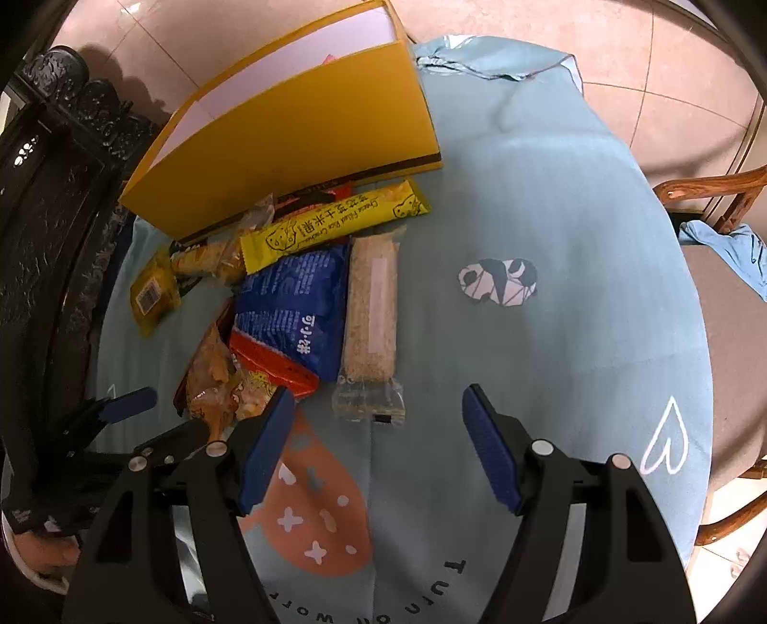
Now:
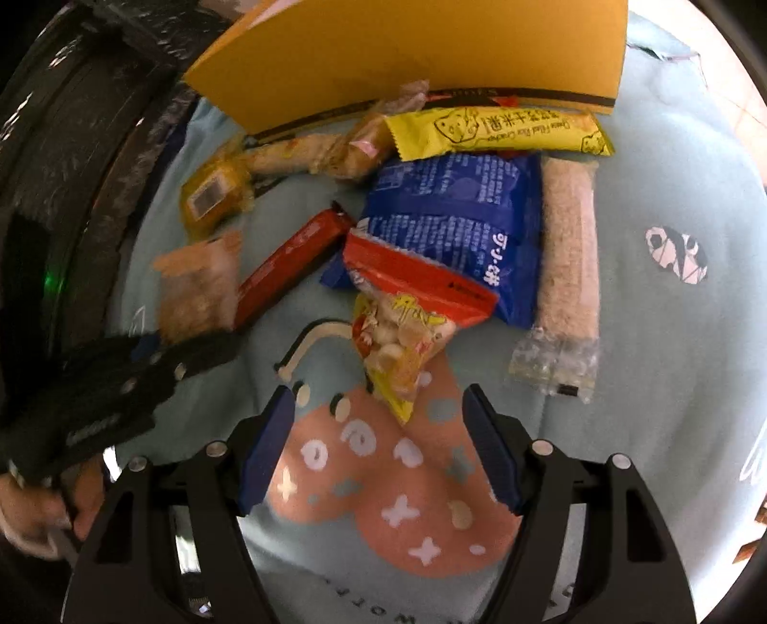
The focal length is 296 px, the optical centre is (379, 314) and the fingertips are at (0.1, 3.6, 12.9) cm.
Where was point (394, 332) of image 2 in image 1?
[250, 393]
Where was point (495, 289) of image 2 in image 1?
[306, 355]
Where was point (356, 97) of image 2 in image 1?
[234, 210]
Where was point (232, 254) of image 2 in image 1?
[170, 342]
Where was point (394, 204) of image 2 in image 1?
[248, 303]
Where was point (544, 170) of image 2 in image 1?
[352, 251]
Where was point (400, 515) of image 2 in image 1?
[290, 522]
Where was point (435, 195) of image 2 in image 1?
[269, 294]
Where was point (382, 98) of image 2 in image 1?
[250, 209]
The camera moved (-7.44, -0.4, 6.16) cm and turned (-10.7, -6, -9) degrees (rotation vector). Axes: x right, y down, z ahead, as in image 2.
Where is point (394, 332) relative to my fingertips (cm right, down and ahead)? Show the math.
In image 1: (250, 393)
Lens distortion: too large to triangulate
Estimated depth: about 12.2 cm
Right of the camera = (x - centre x) * depth / focal length = (394 - 379) * 12.2 / 296 = 0.6 cm
Down from the camera = (y - centre y) * depth / focal length = (332 - 314) * 12.2 / 296 = 0.7 cm
From the fingertips = (right, down, depth) - fingertips = (0.6, 0.7, 12.2) - (0.1, 3.6, 12.9) = (0.5, -2.9, -0.7) cm
Would closing now pinch that exact spot? no
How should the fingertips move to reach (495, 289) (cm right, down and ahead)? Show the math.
In image 1: (306, 355)
Lens distortion: small
Corrected for the turn = (306, 355) rotated by (10.7, 6, 9) degrees = (337, 290)
Parallax in x = 337 - 495 = -158 px
Pixels from centre = 337 - 379 = -42 px
Depth = (focal length * move right - pixels from centre * move ahead) / parallax = (296 * (-7.44) - (-42) * 6.16) / (-158) = (-2202.24 - (-258.72)) / (-158) = -1943.52 / (-158) = 12.3 cm
Right of the camera: about 5.1 cm
Down from the camera: about -1.1 cm
From the fingertips = (right, down, depth) - fingertips = (5.1, -1.1, 12.3) - (0.1, 3.6, 12.9) = (5.0, -4.7, -0.6) cm
Would closing now pinch that exact spot? no
